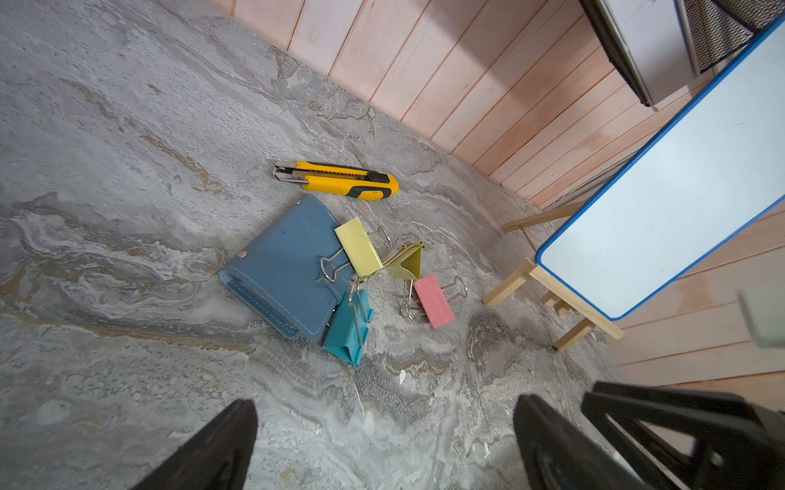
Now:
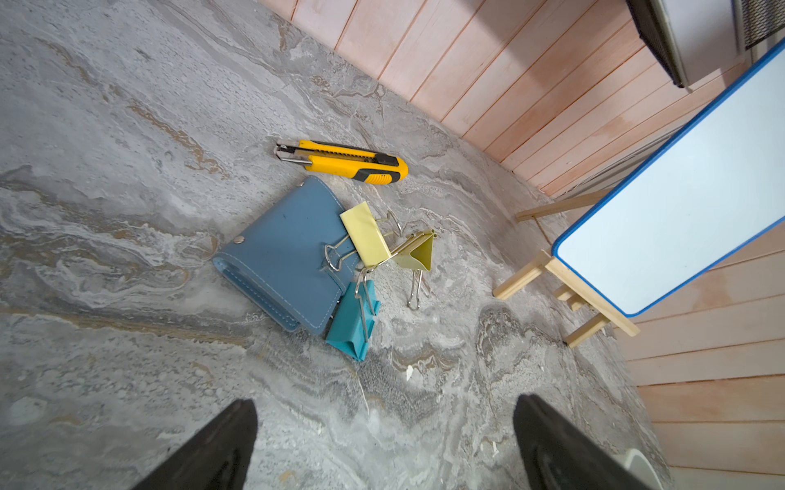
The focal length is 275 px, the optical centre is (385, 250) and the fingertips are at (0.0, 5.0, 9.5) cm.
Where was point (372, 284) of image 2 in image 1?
[365, 293]
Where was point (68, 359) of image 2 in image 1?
[89, 365]
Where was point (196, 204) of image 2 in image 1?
[202, 222]
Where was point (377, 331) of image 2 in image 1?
[371, 337]
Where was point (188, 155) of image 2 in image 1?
[195, 178]
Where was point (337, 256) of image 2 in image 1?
[332, 268]
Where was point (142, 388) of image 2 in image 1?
[155, 391]
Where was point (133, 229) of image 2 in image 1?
[146, 247]
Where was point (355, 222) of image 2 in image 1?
[348, 236]
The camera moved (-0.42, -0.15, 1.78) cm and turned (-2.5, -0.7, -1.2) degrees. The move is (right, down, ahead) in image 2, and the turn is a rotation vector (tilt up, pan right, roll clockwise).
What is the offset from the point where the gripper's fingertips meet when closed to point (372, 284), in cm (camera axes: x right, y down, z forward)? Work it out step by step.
Match in image 1: (365, 293)
Lens distortion: small
With the camera's turn undone = (365, 293) rotated by (2.5, 0.7, 1.2) degrees = (368, 280)
Parallax in x = 368 − 372 = -4 px, too small to triangulate
Estimated depth ≈ 22.0 cm
Right of the camera = (x − centre x) × depth ÷ focal length = (372 − 385) × 22.0 ÷ 275 = -1.0 cm
Down from the camera = (y − centre y) × depth ÷ focal length = (284 − 250) × 22.0 ÷ 275 = 2.7 cm
Offset = (right, down, depth) − fingertips = (-1.0, 2.7, 22.0) − (0.0, 5.0, 9.5) = (-1.0, -2.3, 12.5) cm
If I closed now, would that point be between the fingertips? no
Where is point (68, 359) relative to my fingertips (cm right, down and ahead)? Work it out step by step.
Match in image 1: (89, 365)
Lens distortion: small
With the camera's turn undone = (89, 365) rotated by (2.5, 0.7, 1.2) degrees = (99, 344)
Parallax in x = 99 − 68 = 31 px
Pixels from centre = 99 − 385 = -286 px
Depth = (focal length × move right − pixels from centre × move ahead) ÷ parallax = (275 × (-0.42) − (-286) × 1.78) ÷ 31 = (-115.5 − (-509.08)) ÷ 31 = 393.58 ÷ 31 = 12.7 cm
Right of the camera ≈ -14.7 cm
Down from the camera ≈ 4.7 cm
Offset = (right, down, depth) − fingertips = (-14.7, 4.7, 12.7) − (0.0, 5.0, 9.5) = (-14.7, -0.3, 3.2) cm
If I closed now, would that point be between the fingertips? no
